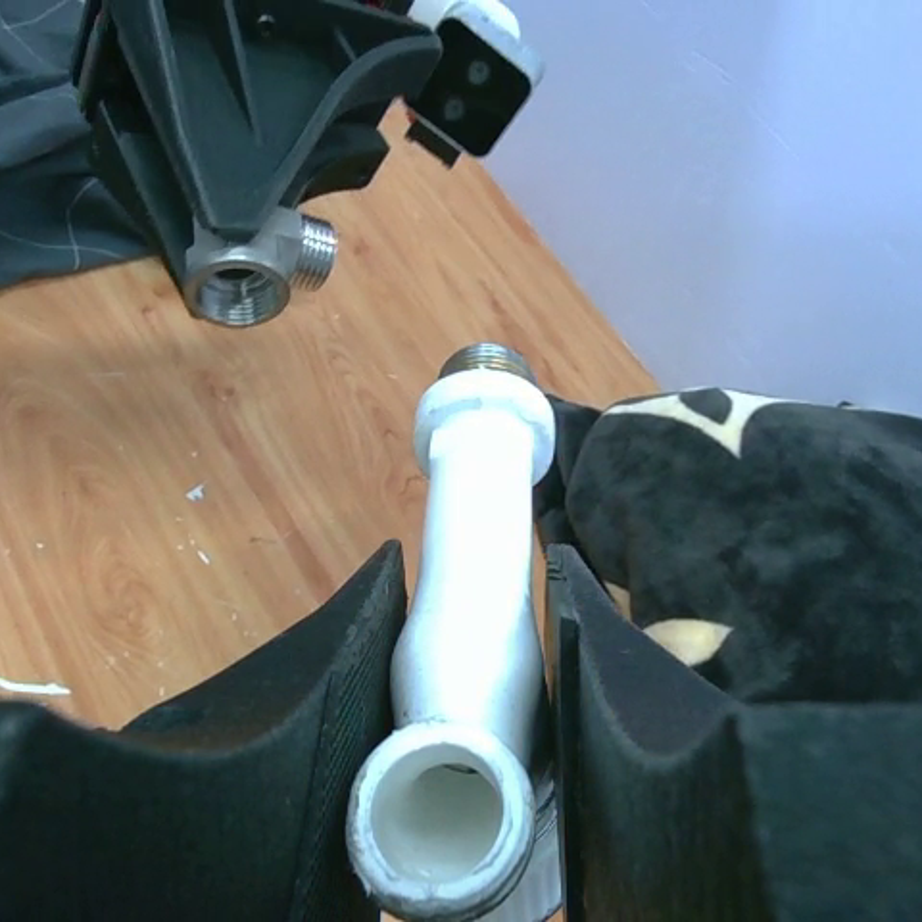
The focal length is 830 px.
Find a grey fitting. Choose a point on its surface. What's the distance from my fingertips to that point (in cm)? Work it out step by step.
Where the fingertips would meet: pixel (481, 565), depth ≈ 14.9 cm
Grey fitting: pixel (242, 279), depth ≈ 21.5 cm
Forward = object depth − fingertip depth = 21.5 − 14.9 = 6.6 cm
Right of the fingertips ≈ -6.5 cm
Down from the fingertips ≈ -6.6 cm
Straight-line distance = √(forward² + right² + down²) = √(6.6² + (-6.5)² + (-6.6)²) = 11.4 cm
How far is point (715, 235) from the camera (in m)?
0.744
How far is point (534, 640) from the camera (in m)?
0.120
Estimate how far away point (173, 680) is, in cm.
39.8
